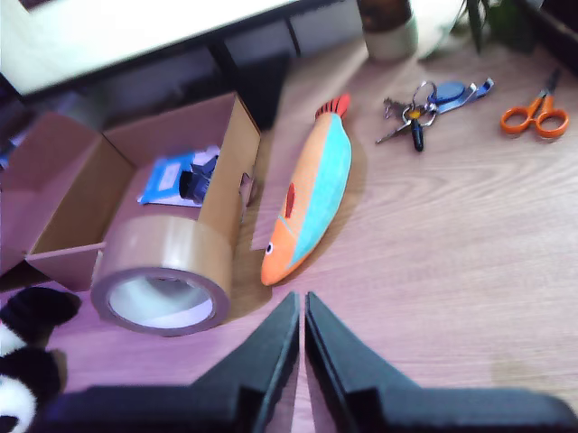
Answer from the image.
Input: What's the distance from my viewpoint to the tape roll located at (163, 275) (centimeters)? Number only.
Output: 30.3
Input: In this image, is the cardboard box located at (230, 172) over 70 cm away from the camera? Answer yes or no.
Output: No.
Input: distance the tape roll located at (163, 275) and the cardboard box located at (230, 172)
[centimeters] Number only.
Output: 15.6
Input: Determine whether the fish toy located at (307, 193) or point (135, 98) is closer to the camera.
Output: fish toy located at (307, 193)
Input: Which is nearer in depth, point (386, 256) or point (67, 323)?
Output: point (386, 256)
Input: I want to know how far point (135, 98) is from point (82, 27). [centimeters] Number only.
Output: 23.4
Input: Checking: how far is point (386, 256) from the fish toy located at (307, 193) (centimeters)? Number only.
Output: 8.5
